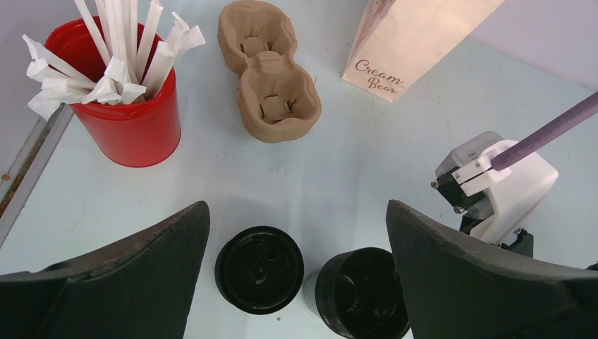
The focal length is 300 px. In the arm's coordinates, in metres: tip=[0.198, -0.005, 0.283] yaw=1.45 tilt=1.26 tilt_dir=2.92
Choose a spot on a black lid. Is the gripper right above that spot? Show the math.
Black lid: at (260, 259)
Where the gripper would land: (247, 250)
Offset right in the image ≈ 0.015 m
Offset up in the image ≈ -0.008 m
Image right, in the arm's axes = (cos(yaw), sin(yaw)) = (cos(1.45), sin(1.45)) = (0.121, 0.993)
Image up, in the arm's axes = (-sin(yaw), cos(yaw)) = (-0.993, 0.121)
Move = offset right · image right + offset up · image up = 0.015 · (0.121, 0.993) + (-0.008) · (-0.993, 0.121) = (0.010, 0.014) m
Goal = tip + move = (0.198, -0.005) + (0.010, 0.014) = (0.208, 0.009) m
Length of the move = √(0.010² + 0.014²) = 0.017 m
Lined up (within 0.02 m)? 0.017 < 0.02, so yes
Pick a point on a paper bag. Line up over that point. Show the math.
Paper bag: at (412, 30)
Where the gripper would land: (247, 250)
Offset right in the image ≈ 0.210 m
Offset up in the image ≈ 0.308 m
Image right, in the arm's axes = (cos(yaw), sin(yaw)) = (cos(1.45), sin(1.45)) = (0.121, 0.993)
Image up, in the arm's axes = (-sin(yaw), cos(yaw)) = (-0.993, 0.121)
Move = offset right · image right + offset up · image up = 0.210 · (0.121, 0.993) + 0.308 · (-0.993, 0.121) = (-0.280, 0.246) m
Goal = tip + move = (0.198, -0.005) + (-0.280, 0.246) = (-0.082, 0.241) m
Length of the move = √((-0.280)² + 0.246²) = 0.373 m
Lined up already (within 0.02 m)? 0.373 ≥ 0.02, so no
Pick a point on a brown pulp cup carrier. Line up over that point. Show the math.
Brown pulp cup carrier: at (279, 102)
Where the gripper would land: (247, 250)
Offset right in the image ≈ 0.040 m
Offset up in the image ≈ 0.223 m
Image right, in the arm's axes = (cos(yaw), sin(yaw)) = (cos(1.45), sin(1.45)) = (0.121, 0.993)
Image up, in the arm's axes = (-sin(yaw), cos(yaw)) = (-0.993, 0.121)
Move = offset right · image right + offset up · image up = 0.040 · (0.121, 0.993) + 0.223 · (-0.993, 0.121) = (-0.217, 0.067) m
Goal = tip + move = (0.198, -0.005) + (-0.217, 0.067) = (-0.019, 0.062) m
Length of the move = √((-0.217)² + 0.067²) = 0.227 m
Lined up already (within 0.02 m)? 0.227 ≥ 0.02, so no
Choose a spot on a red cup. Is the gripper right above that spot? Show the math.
Red cup: at (133, 130)
Where the gripper would land: (247, 250)
Offset right in the image ≈ -0.126 m
Offset up in the image ≈ 0.113 m
Image right, in the arm's axes = (cos(yaw), sin(yaw)) = (cos(1.45), sin(1.45)) = (0.121, 0.993)
Image up, in the arm's axes = (-sin(yaw), cos(yaw)) = (-0.993, 0.121)
Move = offset right · image right + offset up · image up = -0.126 · (0.121, 0.993) + 0.113 · (-0.993, 0.121) = (-0.127, -0.111) m
Goal = tip + move = (0.198, -0.005) + (-0.127, -0.111) = (0.071, -0.116) m
Length of the move = √((-0.127)² + (-0.111)²) = 0.169 m
Lined up (within 0.02 m)? 0.169 ≥ 0.02, so no
